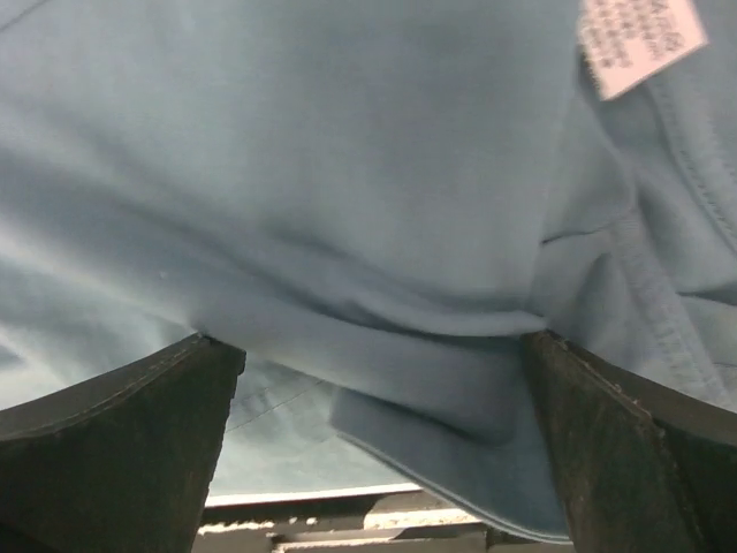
the surface at (98, 80) distance to camera = 121 mm
3D dist the white neck label at (638, 39) to the shirt at (271, 173) = 88 mm
camera-nearest of the shirt at (271, 173) and the white neck label at (638, 39) = the white neck label
the surface at (637, 484) depth from viewpoint = 80 mm
the surface at (182, 351) depth from viewpoint = 118 mm
the surface at (24, 248) to the surface at (729, 402) straight line = 199 mm
dist the surface at (98, 80) to the surface at (182, 351) = 67 mm
nearer to lens (the surface at (80, 35) / the surface at (24, 248)) = the surface at (80, 35)
